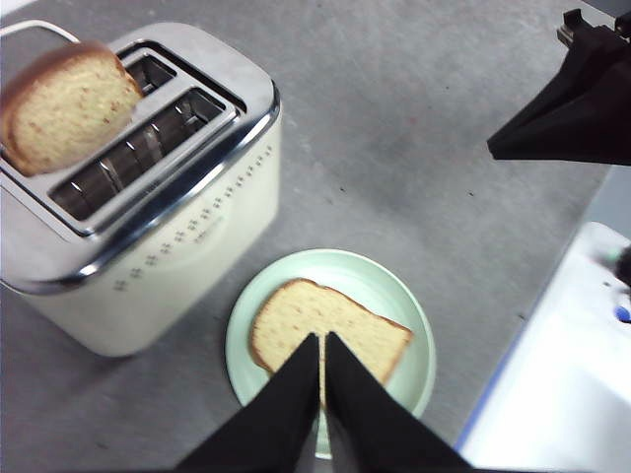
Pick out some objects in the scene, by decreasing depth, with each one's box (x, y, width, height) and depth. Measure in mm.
- light green plate: [226, 249, 210, 209], 499 mm
- bread slice: [250, 279, 162, 126], 460 mm
- bread slice: [0, 42, 142, 133], 319 mm
- silver toaster: [0, 24, 281, 332], 294 mm

